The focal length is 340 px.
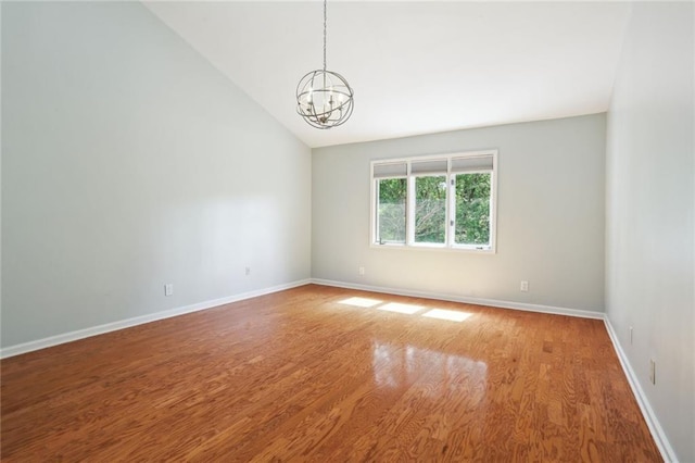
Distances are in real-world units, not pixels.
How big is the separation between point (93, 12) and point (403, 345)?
4.39 m

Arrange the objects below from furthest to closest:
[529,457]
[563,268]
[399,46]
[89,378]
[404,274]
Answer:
[404,274] > [563,268] > [399,46] > [89,378] > [529,457]

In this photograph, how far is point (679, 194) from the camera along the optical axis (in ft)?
4.96

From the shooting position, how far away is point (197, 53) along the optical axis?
168 inches

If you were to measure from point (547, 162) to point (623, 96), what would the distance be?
4.83 ft

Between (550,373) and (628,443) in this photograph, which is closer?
(628,443)

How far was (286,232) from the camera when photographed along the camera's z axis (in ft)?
18.9

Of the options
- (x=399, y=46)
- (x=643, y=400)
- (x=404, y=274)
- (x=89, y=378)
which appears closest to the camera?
(x=643, y=400)

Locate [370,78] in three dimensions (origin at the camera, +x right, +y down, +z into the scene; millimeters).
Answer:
(282, -1840, 4125)

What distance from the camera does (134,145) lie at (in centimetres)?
371

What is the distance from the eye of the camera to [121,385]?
7.88ft

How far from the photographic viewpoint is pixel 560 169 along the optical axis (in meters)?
4.22

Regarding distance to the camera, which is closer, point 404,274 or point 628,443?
point 628,443

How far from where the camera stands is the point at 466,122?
183 inches

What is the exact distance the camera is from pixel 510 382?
2.45 meters

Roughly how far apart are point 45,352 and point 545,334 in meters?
4.69

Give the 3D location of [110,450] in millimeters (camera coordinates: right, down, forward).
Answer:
(-1178, 1086, 1698)

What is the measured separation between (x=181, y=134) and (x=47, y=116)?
1.30 meters

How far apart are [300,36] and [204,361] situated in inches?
132

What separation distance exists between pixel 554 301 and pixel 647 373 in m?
2.43

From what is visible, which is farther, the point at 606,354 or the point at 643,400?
the point at 606,354

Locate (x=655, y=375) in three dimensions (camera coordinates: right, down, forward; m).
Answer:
(1.67, 0.78, 1.85)

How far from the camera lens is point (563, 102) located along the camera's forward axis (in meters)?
3.94
